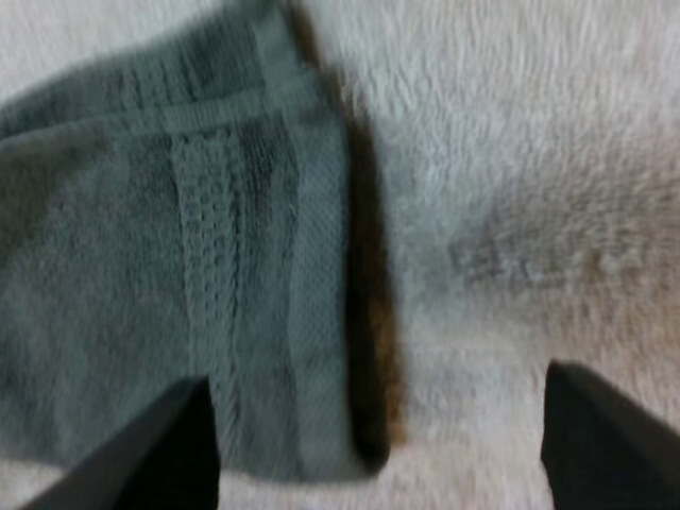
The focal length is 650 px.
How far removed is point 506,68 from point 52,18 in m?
0.16

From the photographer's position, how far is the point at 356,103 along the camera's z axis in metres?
0.16

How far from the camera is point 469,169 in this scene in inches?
5.99

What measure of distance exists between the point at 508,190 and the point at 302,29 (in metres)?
0.07

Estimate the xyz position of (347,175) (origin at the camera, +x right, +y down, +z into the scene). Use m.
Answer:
(0.000, -0.023, 0.165)

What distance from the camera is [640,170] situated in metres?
0.14

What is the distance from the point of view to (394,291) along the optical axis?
6.48 inches

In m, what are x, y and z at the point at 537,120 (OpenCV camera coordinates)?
(0.042, -0.032, 0.144)

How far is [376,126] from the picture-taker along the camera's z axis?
0.16 metres

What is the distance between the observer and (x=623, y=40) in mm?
135

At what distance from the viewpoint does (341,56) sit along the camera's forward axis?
164mm

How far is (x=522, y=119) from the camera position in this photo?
0.478 feet

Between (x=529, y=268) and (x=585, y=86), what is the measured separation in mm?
41

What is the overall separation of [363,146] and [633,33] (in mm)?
65

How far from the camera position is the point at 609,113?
13.8 centimetres

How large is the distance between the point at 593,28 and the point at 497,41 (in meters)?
0.02

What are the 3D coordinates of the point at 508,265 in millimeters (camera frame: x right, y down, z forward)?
(37, 0, 151)
